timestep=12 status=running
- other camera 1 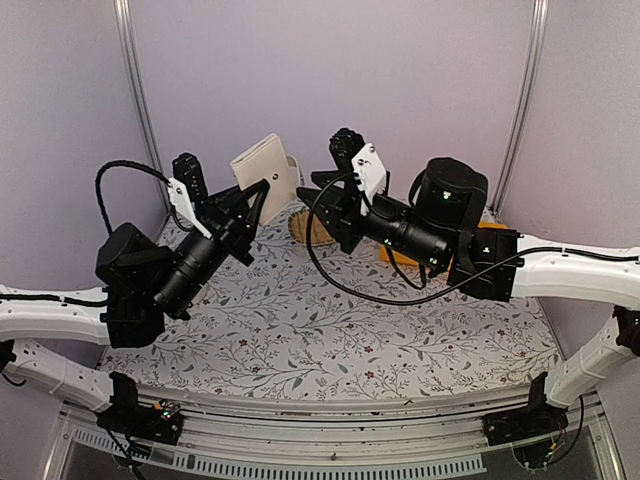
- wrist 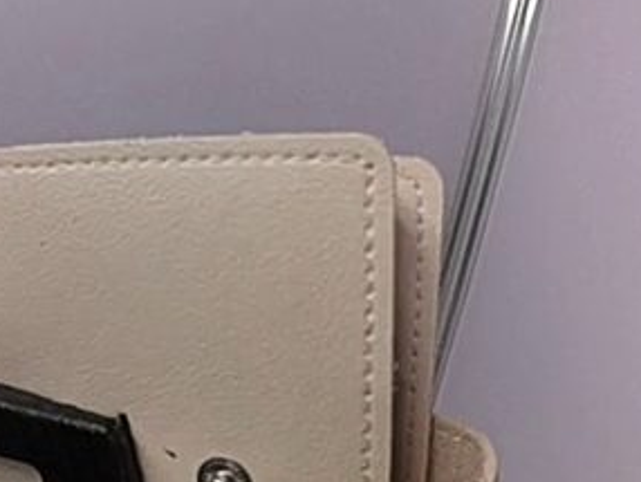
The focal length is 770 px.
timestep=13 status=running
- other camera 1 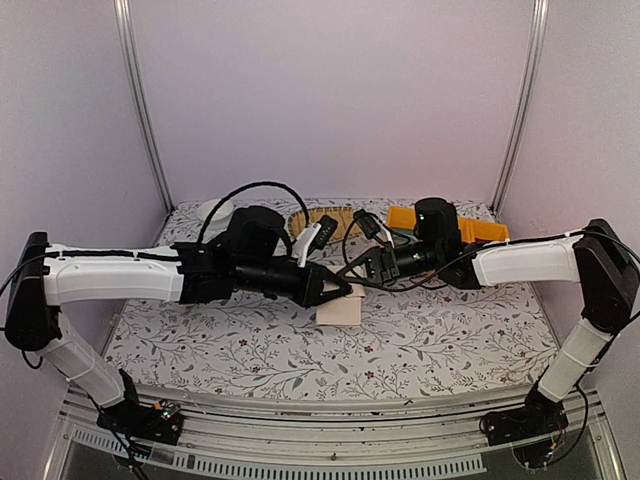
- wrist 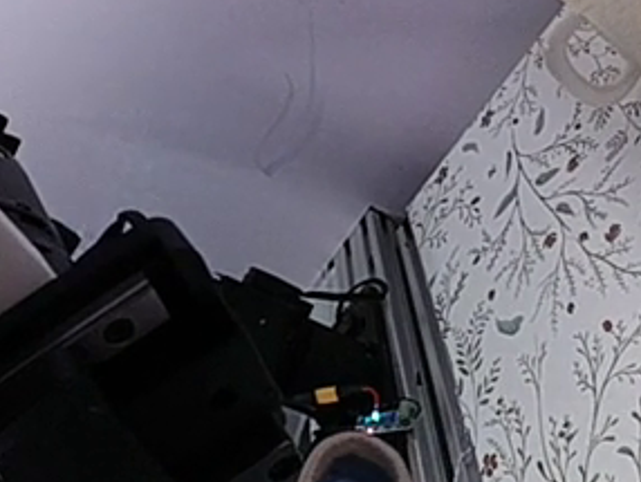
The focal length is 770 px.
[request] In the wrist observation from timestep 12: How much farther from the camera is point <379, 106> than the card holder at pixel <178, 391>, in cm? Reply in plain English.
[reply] Point <379, 106> sits 66.4 cm further back.
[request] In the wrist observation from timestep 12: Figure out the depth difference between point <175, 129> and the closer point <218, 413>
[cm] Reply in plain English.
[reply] My estimate is 55.7 cm.
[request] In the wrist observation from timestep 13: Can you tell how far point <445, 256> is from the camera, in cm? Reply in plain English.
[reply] Looks like 58.3 cm.
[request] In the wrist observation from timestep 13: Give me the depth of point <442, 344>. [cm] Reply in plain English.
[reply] Estimated at 52.2 cm.
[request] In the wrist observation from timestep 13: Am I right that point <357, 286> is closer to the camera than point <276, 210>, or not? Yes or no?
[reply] Yes
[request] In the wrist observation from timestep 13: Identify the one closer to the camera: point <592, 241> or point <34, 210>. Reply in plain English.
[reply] That's point <34, 210>.
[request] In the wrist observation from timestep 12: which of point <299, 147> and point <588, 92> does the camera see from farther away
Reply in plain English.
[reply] My answer is point <588, 92>.
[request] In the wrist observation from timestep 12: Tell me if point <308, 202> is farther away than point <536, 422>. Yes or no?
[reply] No
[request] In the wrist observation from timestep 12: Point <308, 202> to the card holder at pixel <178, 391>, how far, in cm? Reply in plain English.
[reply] They're about 3.4 cm apart.
